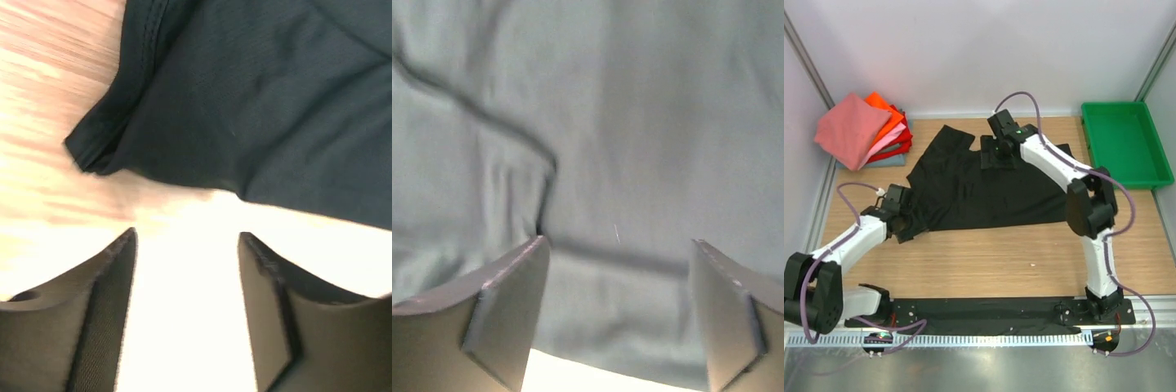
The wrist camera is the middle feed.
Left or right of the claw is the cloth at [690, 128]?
The side of the gripper that the cloth at [690, 128] is on is the right.
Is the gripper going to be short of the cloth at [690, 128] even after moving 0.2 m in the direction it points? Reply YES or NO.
NO
